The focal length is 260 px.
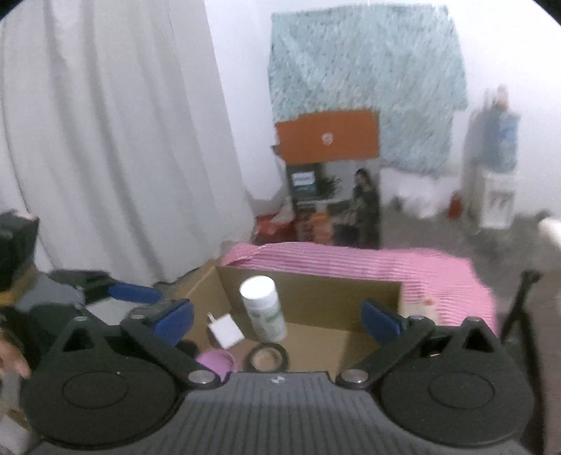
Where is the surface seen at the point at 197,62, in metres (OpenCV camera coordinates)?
(-0.418, -0.922, 1.094)

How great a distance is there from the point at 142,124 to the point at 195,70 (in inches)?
15.95

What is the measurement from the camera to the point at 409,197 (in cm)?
152.4

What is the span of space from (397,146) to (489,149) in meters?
0.588

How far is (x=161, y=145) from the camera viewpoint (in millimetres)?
1172

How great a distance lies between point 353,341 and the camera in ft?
1.180

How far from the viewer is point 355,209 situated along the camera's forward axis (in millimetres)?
1131

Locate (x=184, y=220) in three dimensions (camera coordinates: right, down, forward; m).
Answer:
(-0.502, -0.102, 1.354)

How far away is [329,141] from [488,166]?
1005mm

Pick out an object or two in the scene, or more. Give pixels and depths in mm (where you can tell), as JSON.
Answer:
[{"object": "bottle", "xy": [265, 310], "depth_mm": 350}, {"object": "white charger", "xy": [226, 331], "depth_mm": 381}, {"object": "dark tripod leg", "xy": [519, 305]}]

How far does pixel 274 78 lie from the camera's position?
1500 millimetres

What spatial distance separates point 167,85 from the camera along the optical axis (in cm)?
110.2

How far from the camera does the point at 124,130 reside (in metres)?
0.979

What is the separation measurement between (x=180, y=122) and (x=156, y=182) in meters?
0.354

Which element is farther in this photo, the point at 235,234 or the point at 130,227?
the point at 235,234

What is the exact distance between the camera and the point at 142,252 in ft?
4.003

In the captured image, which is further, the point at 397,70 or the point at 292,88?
the point at 292,88

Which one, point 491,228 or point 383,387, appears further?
point 491,228
